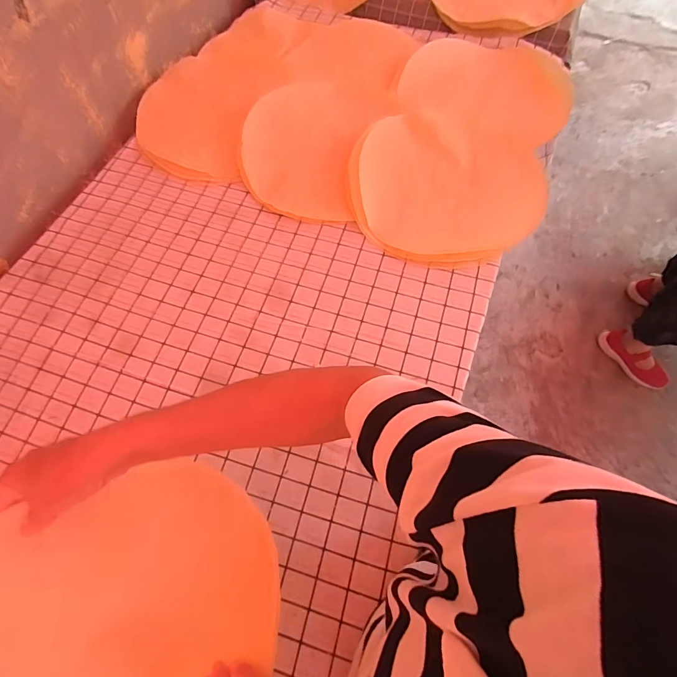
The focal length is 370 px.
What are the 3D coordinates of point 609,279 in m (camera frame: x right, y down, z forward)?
(1.082, -0.235, 1.492)

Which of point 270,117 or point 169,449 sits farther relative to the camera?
point 270,117

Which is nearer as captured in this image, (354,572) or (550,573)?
(550,573)

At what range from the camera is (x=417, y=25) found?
0.961 meters

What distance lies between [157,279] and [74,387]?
0.214m

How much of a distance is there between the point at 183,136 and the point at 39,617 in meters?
0.803

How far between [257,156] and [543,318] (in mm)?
1223

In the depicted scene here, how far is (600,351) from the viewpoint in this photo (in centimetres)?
138.0

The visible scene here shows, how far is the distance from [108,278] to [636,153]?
7.476 ft

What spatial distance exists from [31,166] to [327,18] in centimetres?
76.8

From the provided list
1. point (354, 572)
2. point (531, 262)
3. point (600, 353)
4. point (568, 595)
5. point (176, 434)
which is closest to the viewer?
point (568, 595)

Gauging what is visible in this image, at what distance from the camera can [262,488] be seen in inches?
20.55

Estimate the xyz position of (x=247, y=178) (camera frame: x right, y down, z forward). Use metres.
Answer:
(-0.174, -0.309, 0.720)

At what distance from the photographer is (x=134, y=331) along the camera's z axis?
0.615m

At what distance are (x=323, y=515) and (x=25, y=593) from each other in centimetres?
31.3

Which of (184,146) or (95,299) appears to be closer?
(95,299)

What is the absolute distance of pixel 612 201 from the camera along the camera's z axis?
1631mm

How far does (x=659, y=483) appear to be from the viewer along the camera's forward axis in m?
1.188

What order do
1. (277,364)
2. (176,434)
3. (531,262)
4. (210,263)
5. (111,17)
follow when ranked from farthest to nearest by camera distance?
(531,262), (111,17), (210,263), (277,364), (176,434)

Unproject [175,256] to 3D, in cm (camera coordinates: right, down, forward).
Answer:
(-29.2, -14.8, 67.0)

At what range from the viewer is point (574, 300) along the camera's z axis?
1.465m

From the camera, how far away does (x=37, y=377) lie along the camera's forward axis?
0.581 metres

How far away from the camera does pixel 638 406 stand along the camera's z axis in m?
1.296
